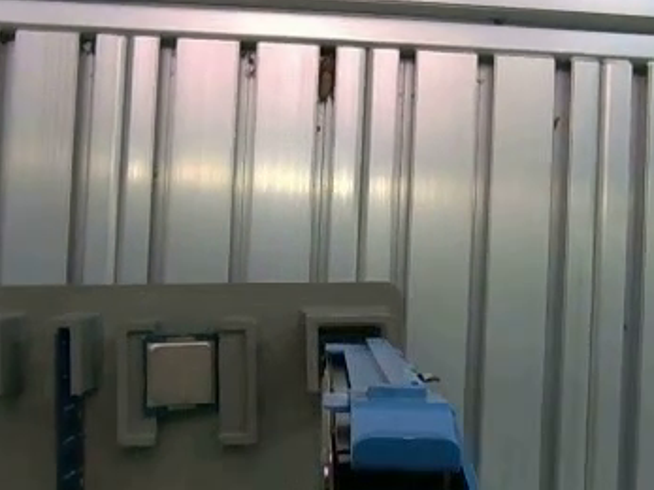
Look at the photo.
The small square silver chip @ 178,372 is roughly 3.2 cm across.
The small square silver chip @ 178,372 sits 35.0 cm from the camera.
